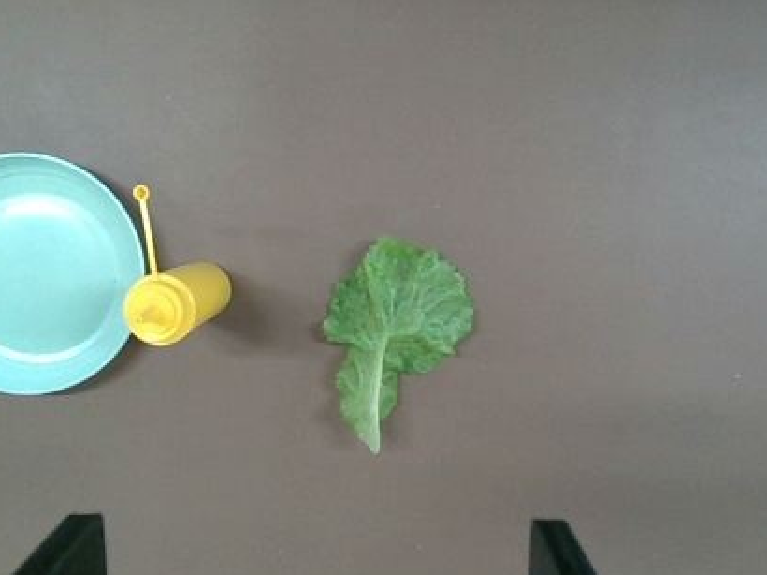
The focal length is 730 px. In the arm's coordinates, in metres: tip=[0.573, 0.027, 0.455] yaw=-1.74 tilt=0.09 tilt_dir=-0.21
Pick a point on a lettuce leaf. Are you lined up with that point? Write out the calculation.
Lettuce leaf: pixel (399, 313)
Where the gripper would land: (354, 328)
Error right in the image ~ 0.037 m
Error up in the image ~ 0.012 m
Image right, in the arm's axes = (cos(yaw), sin(yaw)) = (cos(-1.74), sin(-1.74)) = (-0.168, -0.986)
Image up, in the arm's axes = (-sin(yaw), cos(yaw)) = (0.986, -0.168)
Move = error right * image right + error up * image up = 0.037 * (-0.168, -0.986) + 0.012 * (0.986, -0.168) = (0.006, -0.038) m
Target = tip + move = (0.573, 0.027) + (0.006, -0.038) = (0.579, -0.011) m
Distance to move = sqrt(0.006**2 + (-0.038)**2) = 0.038 m
Lined up (within 0.02 m)? 0.038 >= 0.02, so no
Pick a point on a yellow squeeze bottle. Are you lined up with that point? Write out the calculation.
Yellow squeeze bottle: pixel (167, 304)
Where the gripper would land: (354, 328)
Error right in the image ~ -0.117 m
Error up in the image ~ 0.032 m
Image right, in the arm's axes = (cos(yaw), sin(yaw)) = (cos(-1.74), sin(-1.74)) = (-0.168, -0.986)
Image up, in the arm's axes = (-sin(yaw), cos(yaw)) = (0.986, -0.168)
Move = error right * image right + error up * image up = -0.117 * (-0.168, -0.986) + 0.032 * (0.986, -0.168) = (0.051, 0.110) m
Target = tip + move = (0.573, 0.027) + (0.051, 0.110) = (0.624, 0.137) m
Distance to move = sqrt(0.051**2 + 0.110**2) = 0.121 m
Lined up (within 0.02 m)? 0.121 >= 0.02, so no
